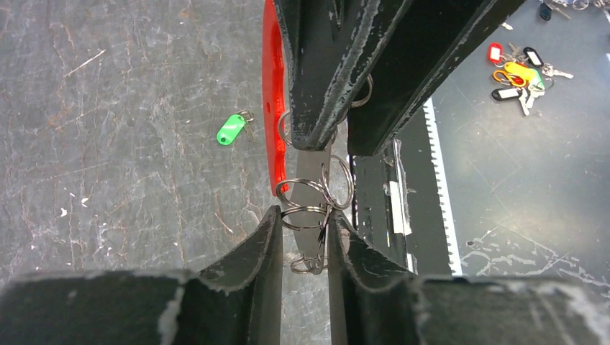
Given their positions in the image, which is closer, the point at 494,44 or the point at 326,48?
the point at 326,48

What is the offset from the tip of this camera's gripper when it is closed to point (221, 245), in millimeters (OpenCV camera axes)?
(-102, 67, 218)

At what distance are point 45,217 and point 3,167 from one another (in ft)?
0.305

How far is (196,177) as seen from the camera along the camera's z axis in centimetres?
39.9

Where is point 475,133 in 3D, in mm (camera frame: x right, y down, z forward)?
(244, -59, 456)

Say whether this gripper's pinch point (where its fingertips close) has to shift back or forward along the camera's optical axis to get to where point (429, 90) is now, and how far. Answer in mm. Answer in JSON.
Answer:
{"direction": "back", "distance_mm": 56}

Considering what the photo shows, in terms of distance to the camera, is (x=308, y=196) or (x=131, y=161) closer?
(x=308, y=196)

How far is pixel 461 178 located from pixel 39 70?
0.618 m

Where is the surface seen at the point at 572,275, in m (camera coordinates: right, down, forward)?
(0.325, 0.127, 0.381)

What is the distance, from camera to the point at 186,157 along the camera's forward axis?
0.409 m

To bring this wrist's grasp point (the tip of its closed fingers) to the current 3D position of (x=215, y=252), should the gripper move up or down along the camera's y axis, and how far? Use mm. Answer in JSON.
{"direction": "down", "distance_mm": 74}

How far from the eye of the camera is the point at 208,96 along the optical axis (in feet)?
1.474

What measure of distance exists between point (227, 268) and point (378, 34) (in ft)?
0.221

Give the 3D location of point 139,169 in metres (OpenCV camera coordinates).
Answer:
(-0.218, -0.004, 0.397)

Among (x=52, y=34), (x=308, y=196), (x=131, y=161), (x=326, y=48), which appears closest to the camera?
(x=326, y=48)

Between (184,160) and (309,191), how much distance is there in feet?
1.021

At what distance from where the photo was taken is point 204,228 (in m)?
0.374

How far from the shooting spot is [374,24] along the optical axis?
6.9 centimetres

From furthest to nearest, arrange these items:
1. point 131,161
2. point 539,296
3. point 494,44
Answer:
point 494,44
point 131,161
point 539,296

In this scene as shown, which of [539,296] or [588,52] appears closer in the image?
[539,296]

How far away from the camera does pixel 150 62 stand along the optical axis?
0.465 meters

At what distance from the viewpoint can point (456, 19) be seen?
0.266 feet

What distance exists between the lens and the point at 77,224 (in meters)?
0.364

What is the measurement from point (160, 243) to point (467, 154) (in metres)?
0.423

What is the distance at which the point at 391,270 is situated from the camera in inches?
3.00

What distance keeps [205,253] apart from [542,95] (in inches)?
21.90

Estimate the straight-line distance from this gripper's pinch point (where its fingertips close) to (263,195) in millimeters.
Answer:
254
